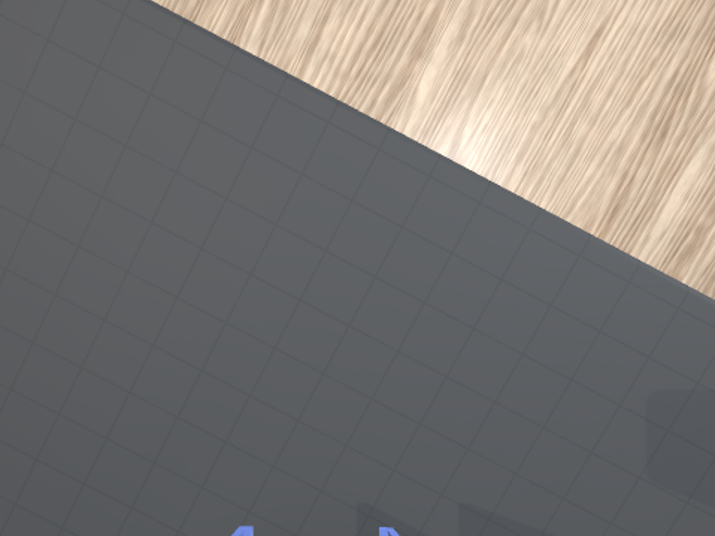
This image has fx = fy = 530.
Between pixel [139, 11] and pixel [682, 81], what's closest to the camera?
A: pixel [139, 11] B: pixel [682, 81]
A
Between pixel [669, 8] and pixel [111, 311], what's closest to the camera?
A: pixel [111, 311] B: pixel [669, 8]
A
How far off is pixel [214, 359] from whoever took this picture?
A: 16.9cm B: 28.7cm C: 5.9cm D: 10.0cm
A
